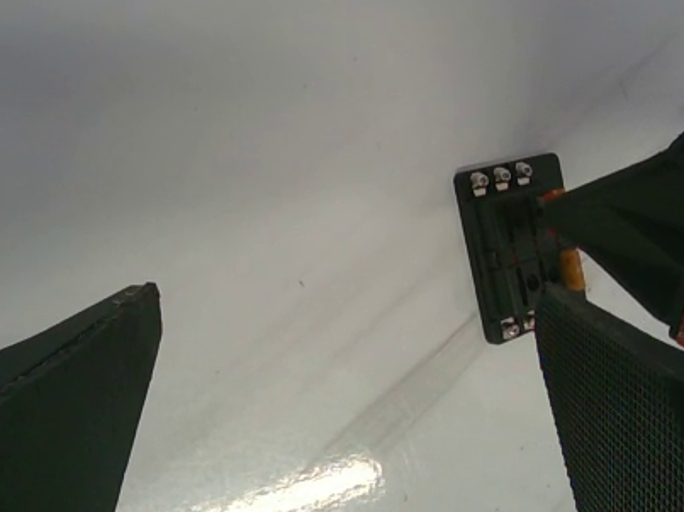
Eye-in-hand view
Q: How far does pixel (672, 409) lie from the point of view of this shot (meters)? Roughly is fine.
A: 0.08 m.
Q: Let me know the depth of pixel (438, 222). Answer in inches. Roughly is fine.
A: 12 in.
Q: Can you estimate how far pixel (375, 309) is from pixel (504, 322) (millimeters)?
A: 68 mm.
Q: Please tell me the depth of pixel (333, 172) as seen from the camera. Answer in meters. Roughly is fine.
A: 0.29 m.
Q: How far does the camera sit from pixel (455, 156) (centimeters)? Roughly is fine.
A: 32 cm.
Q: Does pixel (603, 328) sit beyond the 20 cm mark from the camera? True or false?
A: False.
